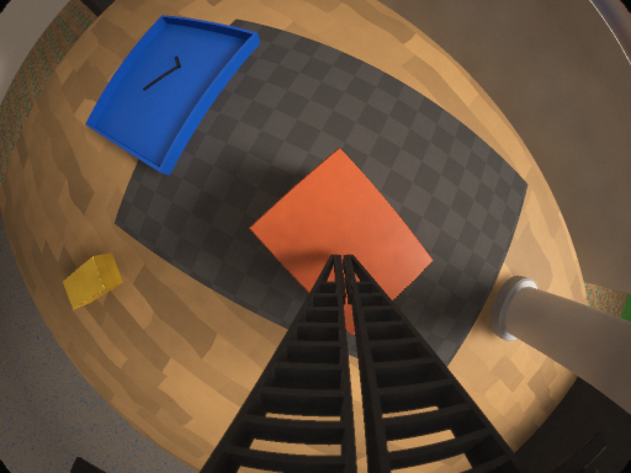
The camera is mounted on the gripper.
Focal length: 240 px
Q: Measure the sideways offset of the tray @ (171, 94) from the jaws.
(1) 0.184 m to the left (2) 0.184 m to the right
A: 1
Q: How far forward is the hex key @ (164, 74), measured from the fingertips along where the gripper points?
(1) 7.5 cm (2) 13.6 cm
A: 2
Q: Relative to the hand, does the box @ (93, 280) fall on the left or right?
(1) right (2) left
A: 2
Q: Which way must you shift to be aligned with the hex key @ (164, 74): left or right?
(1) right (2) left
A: 2
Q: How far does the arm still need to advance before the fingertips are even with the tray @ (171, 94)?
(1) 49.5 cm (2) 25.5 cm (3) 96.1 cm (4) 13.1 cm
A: 4
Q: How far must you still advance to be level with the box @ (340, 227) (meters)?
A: 0.013 m
